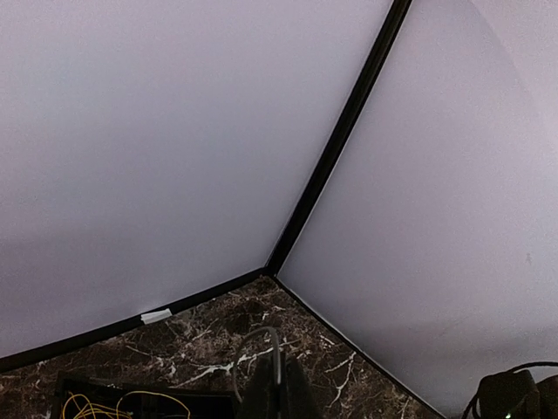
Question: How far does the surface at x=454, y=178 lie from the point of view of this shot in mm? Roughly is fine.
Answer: 531

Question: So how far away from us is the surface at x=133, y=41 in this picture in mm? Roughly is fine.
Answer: 252

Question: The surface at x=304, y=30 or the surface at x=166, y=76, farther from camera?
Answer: surface at x=304, y=30

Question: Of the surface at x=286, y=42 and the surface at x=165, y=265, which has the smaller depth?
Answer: surface at x=286, y=42

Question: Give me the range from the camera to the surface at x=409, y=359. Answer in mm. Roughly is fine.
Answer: 617

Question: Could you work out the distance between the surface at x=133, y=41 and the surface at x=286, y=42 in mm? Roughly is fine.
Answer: 240

